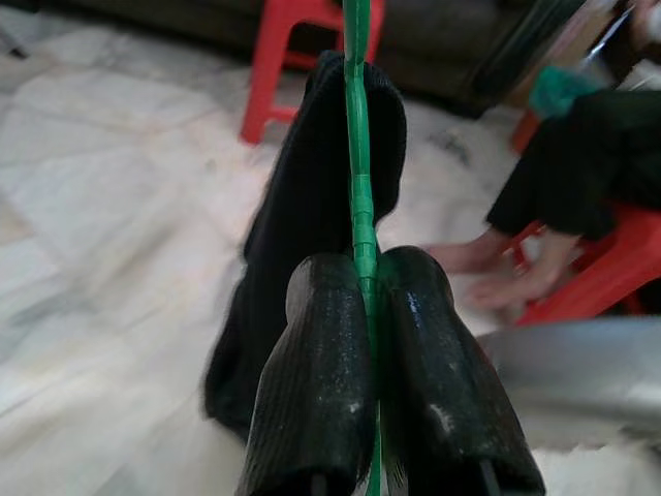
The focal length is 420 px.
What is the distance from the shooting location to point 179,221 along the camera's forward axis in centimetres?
100.4

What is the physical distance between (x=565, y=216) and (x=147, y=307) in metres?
0.90

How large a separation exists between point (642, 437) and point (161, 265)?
2.883 feet

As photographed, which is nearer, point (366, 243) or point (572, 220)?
point (366, 243)

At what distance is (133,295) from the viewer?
0.87m

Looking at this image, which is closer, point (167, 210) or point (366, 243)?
point (366, 243)

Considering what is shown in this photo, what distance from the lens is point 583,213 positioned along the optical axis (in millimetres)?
883

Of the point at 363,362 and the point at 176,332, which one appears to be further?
the point at 176,332

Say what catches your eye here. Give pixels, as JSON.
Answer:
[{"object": "green wire", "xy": [359, 208]}]

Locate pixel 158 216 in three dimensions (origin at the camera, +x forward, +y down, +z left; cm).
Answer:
(99.8, -7.7, 42.0)

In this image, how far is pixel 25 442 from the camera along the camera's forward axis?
0.68m

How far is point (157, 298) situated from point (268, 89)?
23.62 inches

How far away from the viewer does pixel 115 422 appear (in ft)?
2.42

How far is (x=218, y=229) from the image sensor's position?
3.352ft

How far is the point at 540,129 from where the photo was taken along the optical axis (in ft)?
2.97

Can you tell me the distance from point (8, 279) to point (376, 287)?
99.4cm

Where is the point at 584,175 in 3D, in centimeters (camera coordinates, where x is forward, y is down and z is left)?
(85.2, -15.0, -50.7)

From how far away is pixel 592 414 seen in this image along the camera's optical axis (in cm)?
28.5
